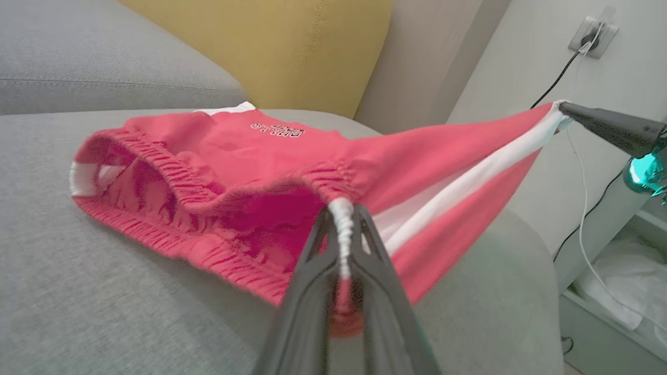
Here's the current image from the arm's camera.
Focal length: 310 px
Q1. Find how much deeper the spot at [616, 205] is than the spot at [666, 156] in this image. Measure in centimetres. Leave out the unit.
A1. 49.2

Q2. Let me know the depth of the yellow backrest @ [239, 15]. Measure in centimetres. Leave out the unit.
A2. 73.0

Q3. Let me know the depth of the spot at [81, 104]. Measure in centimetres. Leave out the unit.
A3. 44.1

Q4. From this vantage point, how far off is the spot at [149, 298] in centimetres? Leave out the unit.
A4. 14.9

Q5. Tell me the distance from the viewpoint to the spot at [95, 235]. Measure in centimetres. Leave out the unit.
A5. 16.8

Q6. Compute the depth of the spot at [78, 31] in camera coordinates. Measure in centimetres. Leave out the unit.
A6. 51.2

